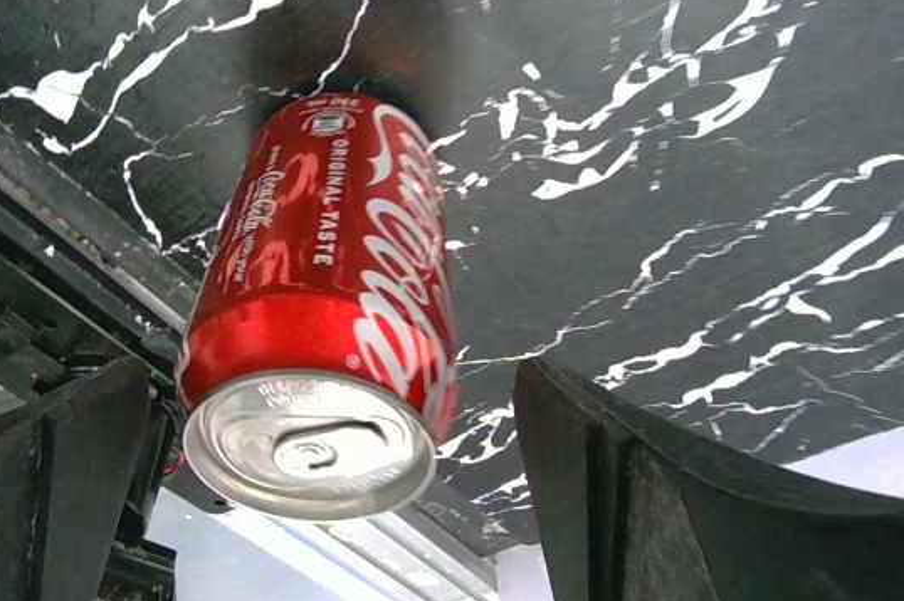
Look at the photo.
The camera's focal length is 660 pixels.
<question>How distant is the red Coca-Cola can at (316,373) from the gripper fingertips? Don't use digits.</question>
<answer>Two centimetres</answer>
